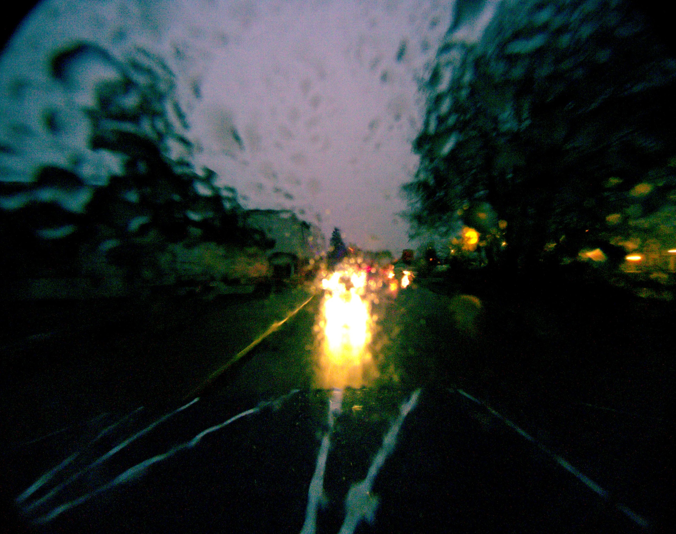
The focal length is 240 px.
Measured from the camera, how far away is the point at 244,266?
18509 mm

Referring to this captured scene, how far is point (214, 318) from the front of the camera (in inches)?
311

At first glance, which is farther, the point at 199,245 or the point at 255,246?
the point at 255,246

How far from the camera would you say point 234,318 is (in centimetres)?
779

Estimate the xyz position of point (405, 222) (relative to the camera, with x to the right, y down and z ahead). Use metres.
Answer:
(4.29, -3.07, 15.46)

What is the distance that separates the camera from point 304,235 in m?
37.5

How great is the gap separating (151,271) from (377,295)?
10.7 m

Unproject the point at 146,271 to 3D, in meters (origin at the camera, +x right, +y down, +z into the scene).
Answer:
(-4.92, 0.04, 6.06)

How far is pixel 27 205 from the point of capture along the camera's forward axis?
16.4 meters

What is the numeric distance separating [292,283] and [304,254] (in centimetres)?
1535

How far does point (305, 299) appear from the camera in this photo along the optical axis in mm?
12503

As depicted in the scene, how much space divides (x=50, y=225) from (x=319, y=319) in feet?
73.8

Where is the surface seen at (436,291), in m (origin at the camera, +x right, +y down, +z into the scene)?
(6.57, 1.46, 16.10)

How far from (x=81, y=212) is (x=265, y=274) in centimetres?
1235

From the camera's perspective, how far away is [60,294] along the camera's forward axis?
1094cm

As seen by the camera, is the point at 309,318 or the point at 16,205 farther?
the point at 16,205

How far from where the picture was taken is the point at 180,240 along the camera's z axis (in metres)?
14.7

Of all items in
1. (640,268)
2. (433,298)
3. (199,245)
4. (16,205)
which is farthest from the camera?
(640,268)

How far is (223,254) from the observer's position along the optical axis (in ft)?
51.4

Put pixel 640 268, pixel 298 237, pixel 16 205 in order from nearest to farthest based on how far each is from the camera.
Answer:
1. pixel 16 205
2. pixel 298 237
3. pixel 640 268

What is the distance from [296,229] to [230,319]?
2634cm

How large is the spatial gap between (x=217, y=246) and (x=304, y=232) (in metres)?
22.8

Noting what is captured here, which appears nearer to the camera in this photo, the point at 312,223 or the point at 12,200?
the point at 12,200
